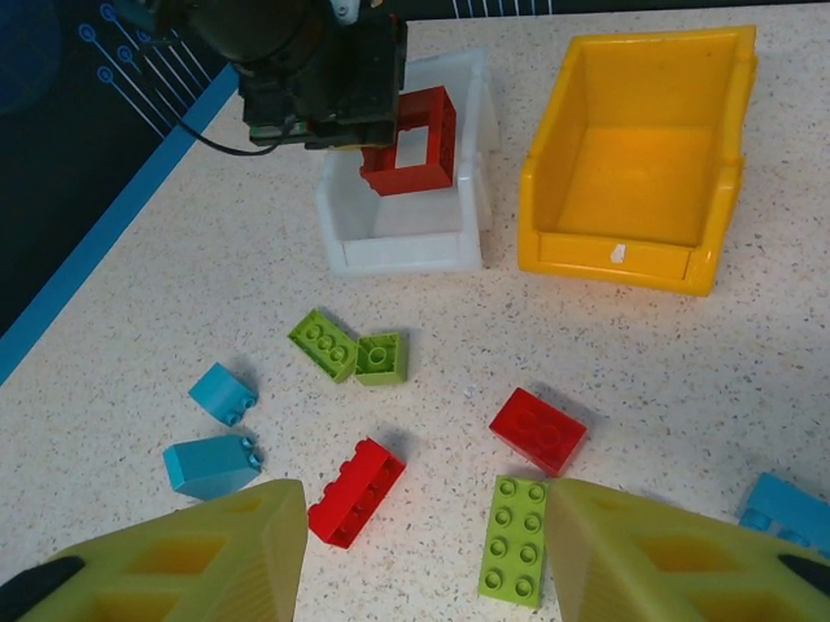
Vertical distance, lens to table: 12.5 inches.
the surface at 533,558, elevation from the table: 0.9 inches.
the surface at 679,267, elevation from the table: 1.6 inches.
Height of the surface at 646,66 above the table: 2.4 inches.
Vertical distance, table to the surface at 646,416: 0.0 inches.
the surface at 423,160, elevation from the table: 3.4 inches.
